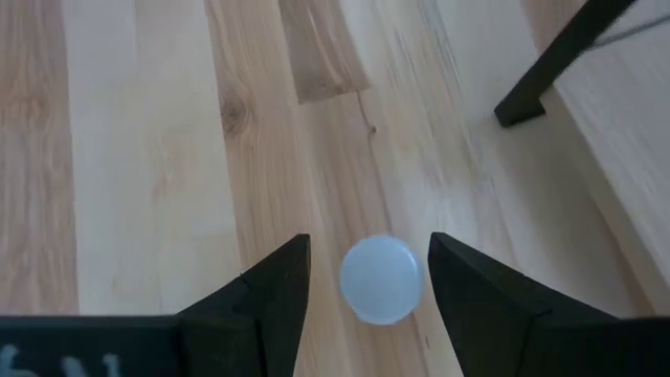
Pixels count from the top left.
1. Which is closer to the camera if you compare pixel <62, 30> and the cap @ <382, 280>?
the cap @ <382, 280>
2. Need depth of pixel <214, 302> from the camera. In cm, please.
approximately 6.4 centimetres
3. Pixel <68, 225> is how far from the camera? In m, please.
approximately 0.181 metres
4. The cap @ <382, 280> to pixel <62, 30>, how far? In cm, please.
approximately 24.4 centimetres
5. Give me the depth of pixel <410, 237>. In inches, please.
approximately 6.6 inches
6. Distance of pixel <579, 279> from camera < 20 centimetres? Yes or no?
yes
